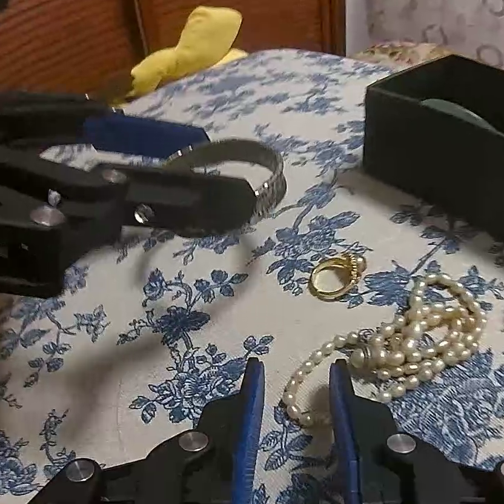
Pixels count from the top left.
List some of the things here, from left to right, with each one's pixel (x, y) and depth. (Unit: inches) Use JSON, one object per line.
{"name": "yellow plush toy", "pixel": [207, 37], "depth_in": 21.5}
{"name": "gold ring", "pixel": [351, 266], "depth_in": 6.6}
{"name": "pearl necklace", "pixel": [426, 338], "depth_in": 5.6}

